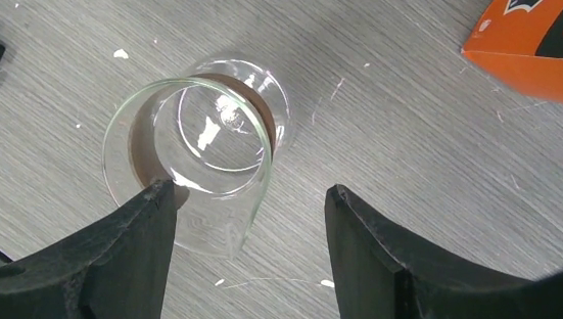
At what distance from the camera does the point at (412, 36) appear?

29.4 cm.

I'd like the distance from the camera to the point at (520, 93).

30.1 cm.

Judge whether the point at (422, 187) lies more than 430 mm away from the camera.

Nope.

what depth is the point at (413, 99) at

30.4 cm.

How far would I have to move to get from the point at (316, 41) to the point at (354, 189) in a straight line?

10.8 cm.

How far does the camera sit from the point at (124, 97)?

31.4 cm.

